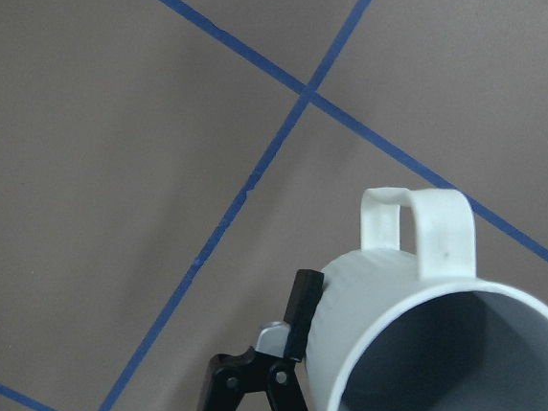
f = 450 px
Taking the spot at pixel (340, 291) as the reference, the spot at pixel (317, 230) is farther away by 0.25 metres.
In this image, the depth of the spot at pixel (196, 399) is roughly 0.45 metres.
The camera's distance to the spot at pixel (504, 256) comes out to 0.44 metres.
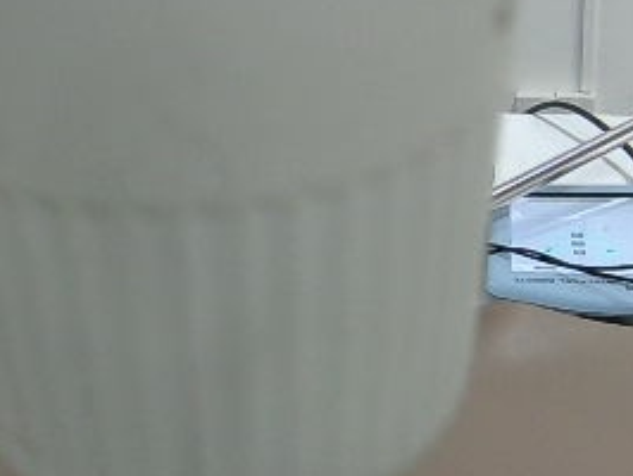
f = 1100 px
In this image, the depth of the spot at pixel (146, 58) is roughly 0.09 metres.
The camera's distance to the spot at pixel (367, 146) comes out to 0.10 metres.
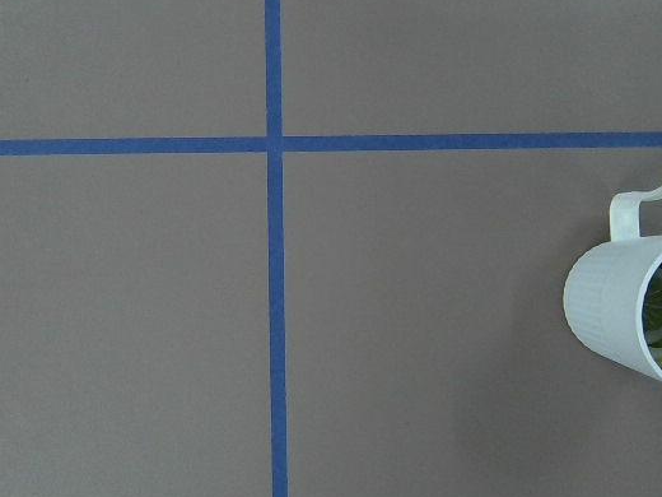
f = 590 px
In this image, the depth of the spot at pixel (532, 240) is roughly 0.38 metres.
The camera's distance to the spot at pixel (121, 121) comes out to 0.38 metres.
